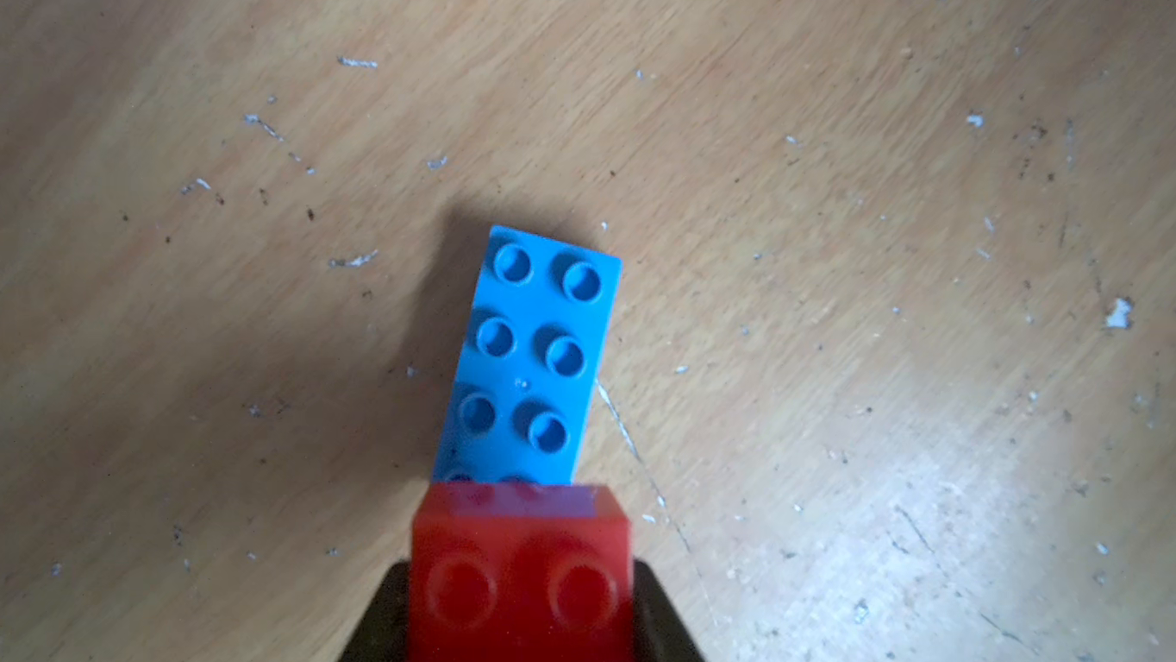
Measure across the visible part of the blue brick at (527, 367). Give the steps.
Real size ≈ 3.1 cm
Endpoints: (461, 351), (594, 383)
Apparent size = √((594 − 461)² + (383 − 351)²) = 137 px
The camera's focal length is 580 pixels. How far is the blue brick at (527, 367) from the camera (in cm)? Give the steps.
Depth = focal length × real size ÷ apparent size = 580 × 3.1 ÷ 137 = 13.1 cm
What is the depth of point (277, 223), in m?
0.156
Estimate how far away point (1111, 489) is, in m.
0.146
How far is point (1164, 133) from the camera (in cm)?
15.2
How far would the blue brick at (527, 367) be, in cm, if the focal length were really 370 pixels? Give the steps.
Depth = focal length × real size ÷ apparent size = 370 × 3.1 ÷ 137 = 8.4 cm
